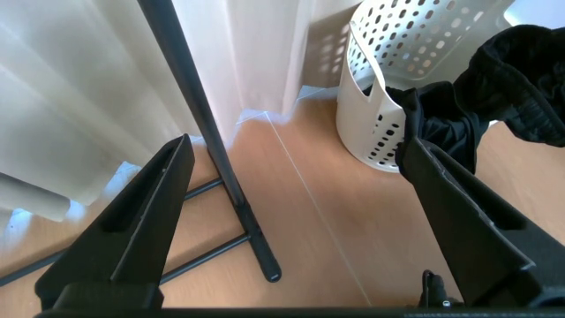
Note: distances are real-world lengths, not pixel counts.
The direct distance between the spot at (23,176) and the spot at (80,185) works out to 13 cm.
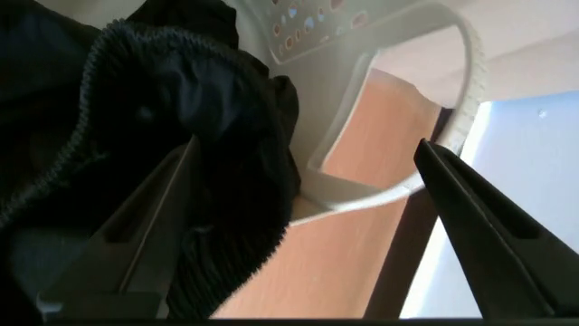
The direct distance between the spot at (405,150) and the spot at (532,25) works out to 30 cm.
